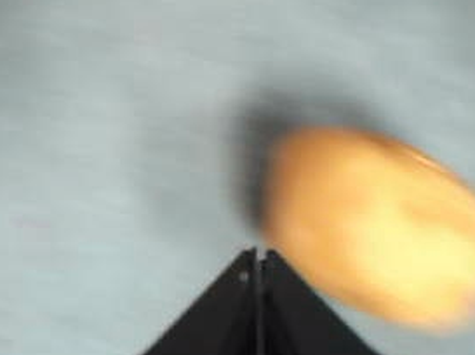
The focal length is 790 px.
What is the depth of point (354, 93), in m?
0.297
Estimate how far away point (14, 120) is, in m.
0.226
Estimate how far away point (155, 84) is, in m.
0.251
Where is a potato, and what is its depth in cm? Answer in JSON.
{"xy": [374, 221], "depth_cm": 23.5}
